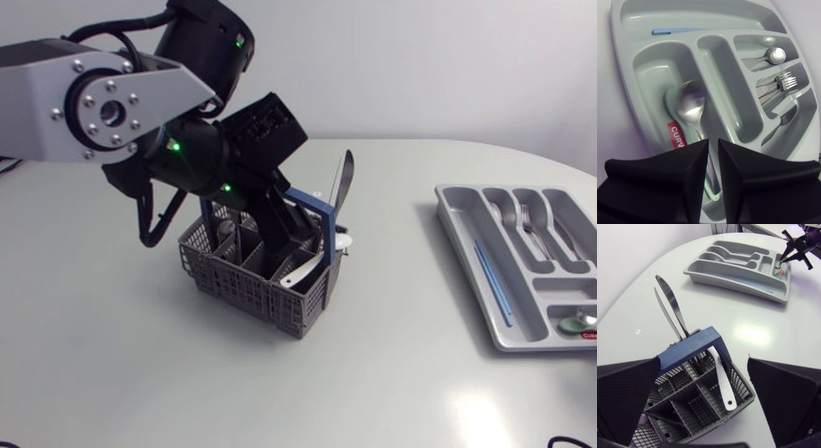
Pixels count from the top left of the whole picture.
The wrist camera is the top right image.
Which has the lower depth value, pixel (770, 118) or the red label at (676, 137)?

The red label at (676, 137)

Could you check which is nearer to the camera, the metal spoon at (691, 104) or pixel (679, 84)?

The metal spoon at (691, 104)

Quick one: pixel (780, 154) nearer the lens than pixel (670, 50)? True or false?

False

Depth ordering question: pixel (633, 46) in front of pixel (796, 123) relative to the camera? True or false?

True

Tell me the distance between the red label at (676, 137) and the metal spoon at (691, 104).

40 millimetres

please estimate depth for pixel (692, 132)

142 millimetres

Measure pixel (770, 118) to pixel (692, 132), straight line.

100 millimetres

